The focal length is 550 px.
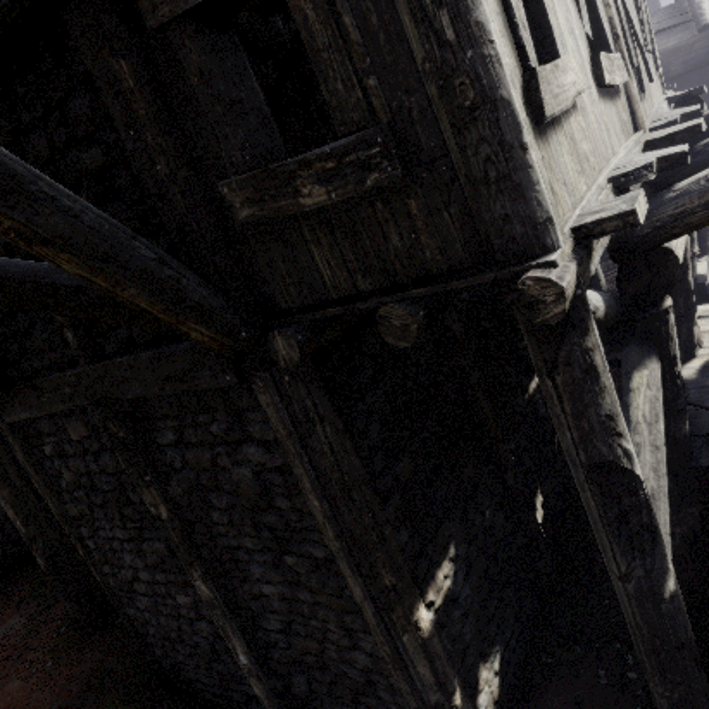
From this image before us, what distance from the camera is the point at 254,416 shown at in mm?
4732

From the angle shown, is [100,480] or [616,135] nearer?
[616,135]

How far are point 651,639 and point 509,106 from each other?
371cm

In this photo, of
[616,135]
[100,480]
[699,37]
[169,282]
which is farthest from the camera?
[699,37]

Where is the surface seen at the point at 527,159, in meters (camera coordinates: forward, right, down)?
(3.01, 0.96, -1.08)

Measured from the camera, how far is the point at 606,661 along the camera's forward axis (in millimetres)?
6200

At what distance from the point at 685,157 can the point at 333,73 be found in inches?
121

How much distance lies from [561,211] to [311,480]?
2829 mm

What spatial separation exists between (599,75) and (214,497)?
552cm

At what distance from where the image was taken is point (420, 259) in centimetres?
355

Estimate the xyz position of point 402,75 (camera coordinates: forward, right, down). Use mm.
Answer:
(3098, 280, -1557)

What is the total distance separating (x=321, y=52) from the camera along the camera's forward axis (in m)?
3.24

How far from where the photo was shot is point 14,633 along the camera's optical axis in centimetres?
1102

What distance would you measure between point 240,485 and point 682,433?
4.35m

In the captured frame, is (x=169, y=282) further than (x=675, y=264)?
No

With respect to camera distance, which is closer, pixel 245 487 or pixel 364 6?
pixel 364 6

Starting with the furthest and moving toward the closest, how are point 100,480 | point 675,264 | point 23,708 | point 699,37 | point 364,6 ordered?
point 699,37 > point 23,708 > point 100,480 > point 675,264 > point 364,6

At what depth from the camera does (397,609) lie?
4.95 m

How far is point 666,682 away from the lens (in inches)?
152

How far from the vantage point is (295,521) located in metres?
5.07

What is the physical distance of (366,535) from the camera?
4.75 metres

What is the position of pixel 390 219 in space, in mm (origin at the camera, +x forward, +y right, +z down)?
(3531, 242, -856)

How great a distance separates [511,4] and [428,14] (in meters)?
0.74
